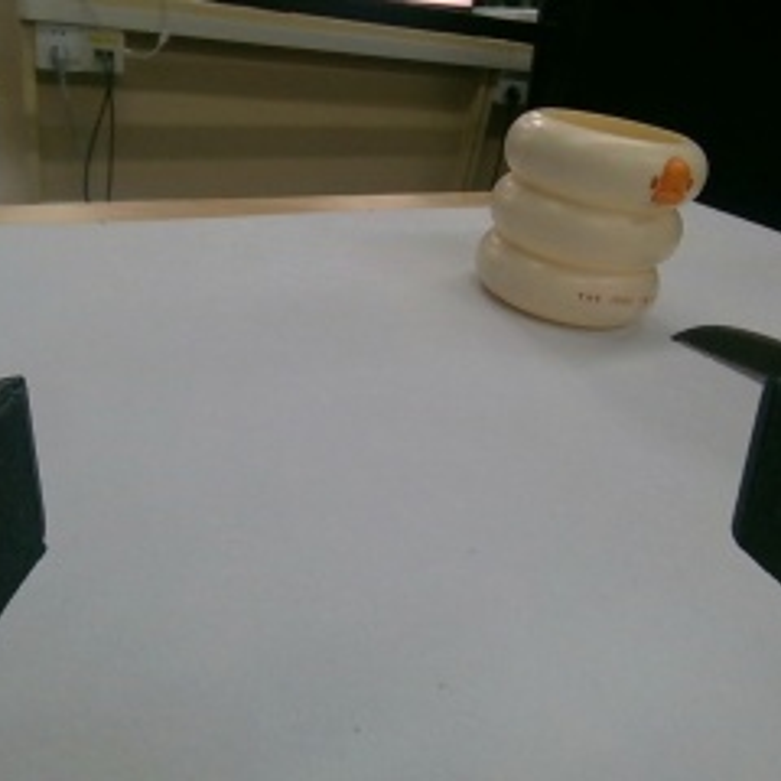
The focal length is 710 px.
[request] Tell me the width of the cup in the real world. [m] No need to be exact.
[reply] About 0.10 m
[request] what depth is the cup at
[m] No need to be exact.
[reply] About 0.35 m
